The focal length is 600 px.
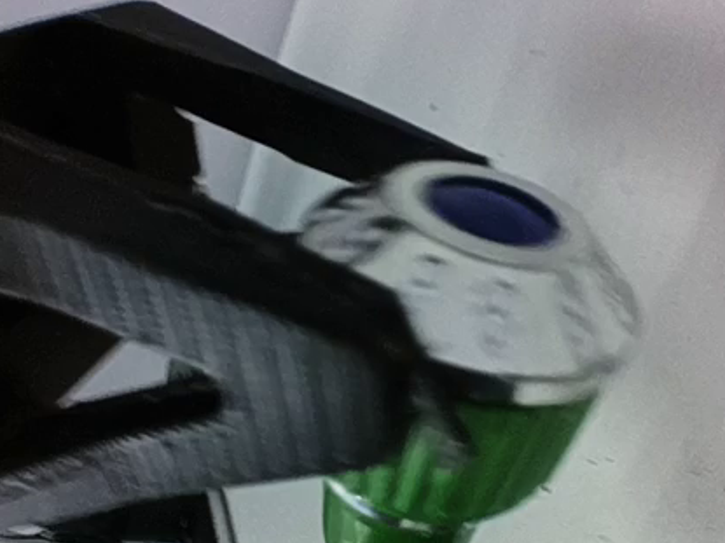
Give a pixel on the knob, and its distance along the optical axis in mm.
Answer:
(493, 281), 54 mm

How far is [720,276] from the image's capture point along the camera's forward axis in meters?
0.108

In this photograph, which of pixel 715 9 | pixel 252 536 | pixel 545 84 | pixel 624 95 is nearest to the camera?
pixel 715 9

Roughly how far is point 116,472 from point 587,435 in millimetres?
111

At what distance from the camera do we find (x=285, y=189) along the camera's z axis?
0.435 m

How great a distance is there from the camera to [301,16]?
0.499 metres

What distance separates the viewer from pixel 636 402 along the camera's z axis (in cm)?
12.3

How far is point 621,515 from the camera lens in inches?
4.73

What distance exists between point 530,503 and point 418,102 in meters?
0.174

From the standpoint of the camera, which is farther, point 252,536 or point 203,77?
point 252,536

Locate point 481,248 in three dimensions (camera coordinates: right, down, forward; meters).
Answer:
(0.011, -0.002, 0.057)

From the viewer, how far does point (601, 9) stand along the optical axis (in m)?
0.153

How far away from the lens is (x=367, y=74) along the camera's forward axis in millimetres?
317

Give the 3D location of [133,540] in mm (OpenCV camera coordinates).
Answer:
(-198, 226, 454)

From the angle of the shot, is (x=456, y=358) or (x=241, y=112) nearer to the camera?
(x=456, y=358)

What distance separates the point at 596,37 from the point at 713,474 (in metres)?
0.120

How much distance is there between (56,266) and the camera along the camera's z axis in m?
0.048

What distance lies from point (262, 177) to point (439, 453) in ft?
1.563
